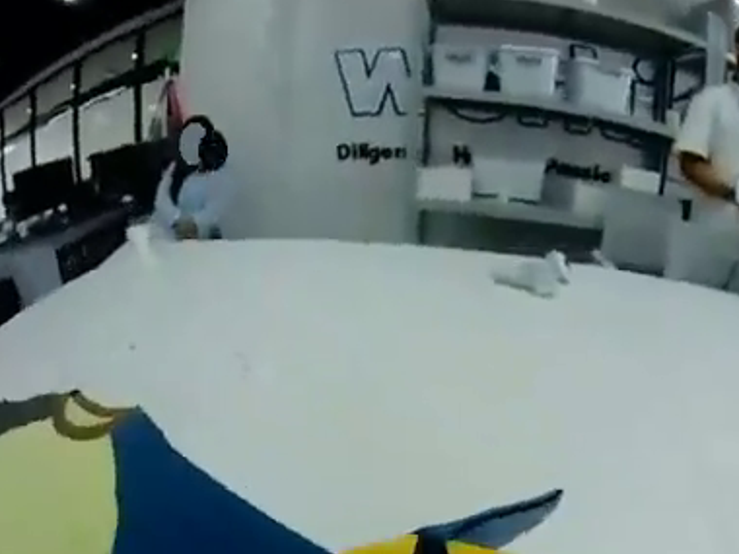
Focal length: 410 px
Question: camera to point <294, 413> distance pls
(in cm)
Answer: 39.3 cm

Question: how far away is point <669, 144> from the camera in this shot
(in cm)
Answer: 206.8 cm

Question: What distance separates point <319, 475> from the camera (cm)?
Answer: 31.3 cm

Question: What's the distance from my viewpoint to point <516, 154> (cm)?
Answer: 236.3 cm

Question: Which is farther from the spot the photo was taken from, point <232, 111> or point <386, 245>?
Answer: point <232, 111>

